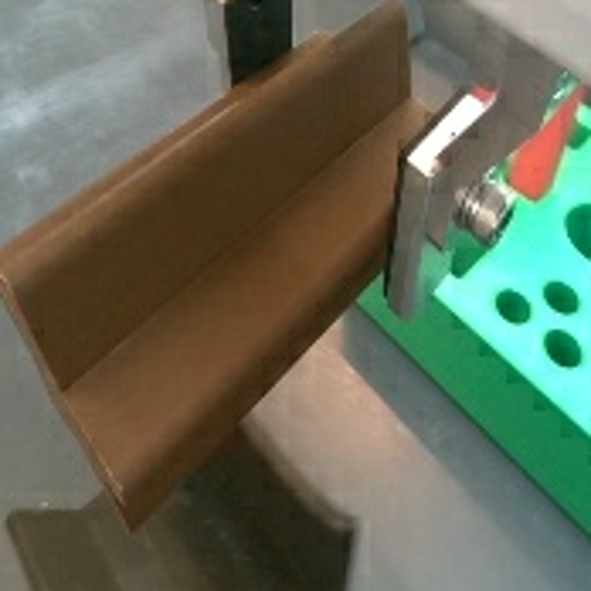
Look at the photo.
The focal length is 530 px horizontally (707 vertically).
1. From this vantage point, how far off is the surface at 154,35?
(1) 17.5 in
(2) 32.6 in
1
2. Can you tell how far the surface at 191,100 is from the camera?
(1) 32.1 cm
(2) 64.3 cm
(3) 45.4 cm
3
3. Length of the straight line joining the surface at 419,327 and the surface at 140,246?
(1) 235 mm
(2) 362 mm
1
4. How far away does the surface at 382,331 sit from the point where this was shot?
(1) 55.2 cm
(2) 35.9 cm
2
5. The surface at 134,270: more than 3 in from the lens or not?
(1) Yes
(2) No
1
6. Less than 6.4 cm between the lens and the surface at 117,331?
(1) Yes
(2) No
2
